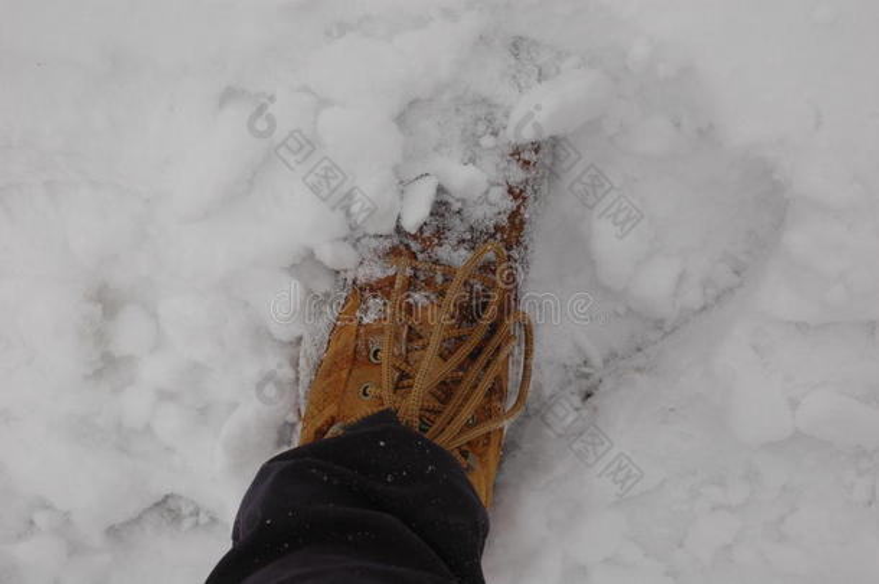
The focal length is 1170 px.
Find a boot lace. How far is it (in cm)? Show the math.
Location: (454, 348)
Opposite edges: (443, 446), (480, 247)
Span in the image = sqrt((480 - 443)^2 + (446 - 247)^2) = 202 px
Real span: about 11.2 cm
Distance = focal length * real span / span in the image = 1170 * 11.2 / 202 = 64.9 cm
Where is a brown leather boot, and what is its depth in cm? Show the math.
Location: (435, 338)
Opposite edges: (332, 436), (536, 144)
Span in the image = sqrt((536 - 332)^2 + (436 - 144)^2) = 356 px
Real span: about 19.8 cm
Distance = focal length * real span / span in the image = 1170 * 19.8 / 356 = 65.1 cm
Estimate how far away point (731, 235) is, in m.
0.67
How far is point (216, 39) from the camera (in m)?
0.64
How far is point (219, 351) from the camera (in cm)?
65.8
